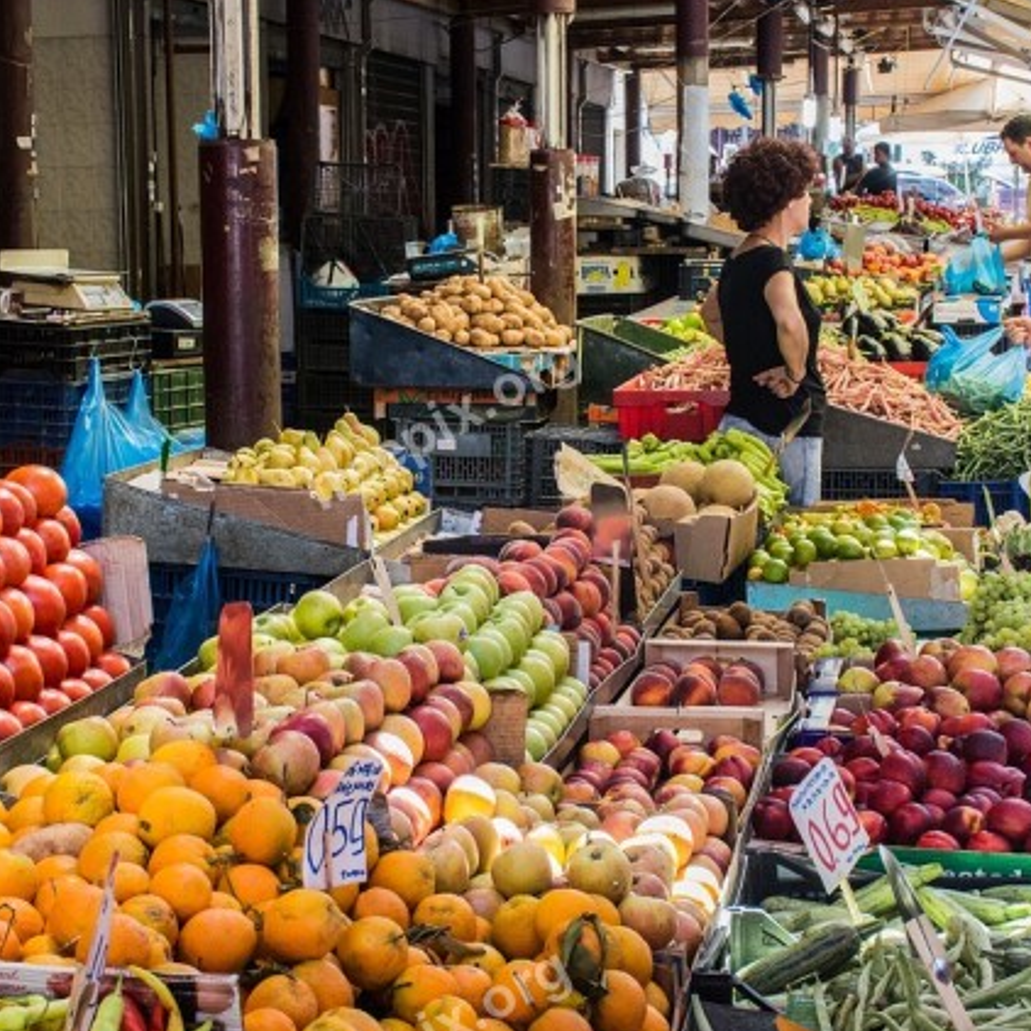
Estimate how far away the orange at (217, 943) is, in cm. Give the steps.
Edge pixels: (177, 940), (257, 940)
Physical size ~ 11.2 cm
Size in pixels = 257 - 177 = 80 px
Focal length ~ 1910 px
Depth = focal length * physical size / size in pixels = 1910 * 11.2 / 80 = 267.4 cm
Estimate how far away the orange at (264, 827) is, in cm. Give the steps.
Edge pixels: (233, 852), (291, 812)
Physical size ~ 10.9 cm
Size in pixels = sqrt((291 - 233)**2 + (852 - 812)**2) = 70 px
Depth = focal length * physical size / size in pixels = 1910 * 10.9 / 70 = 297.4 cm
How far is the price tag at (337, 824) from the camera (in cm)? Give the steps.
Edge pixels: (354, 759), (330, 891)
Physical size ~ 19.8 cm
Size in pixels = sqrt((354 - 330)**2 + (891 - 759)**2) = 134 px
Depth = focal length * physical size / size in pixels = 1910 * 19.8 / 134 = 282.2 cm
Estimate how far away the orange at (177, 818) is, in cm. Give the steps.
Edge pixels: (137, 815), (217, 815)
Physical size ~ 12.3 cm
Size in pixels = 217 - 137 = 80 px
Depth = focal length * physical size / size in pixels = 1910 * 12.3 / 80 = 293.7 cm
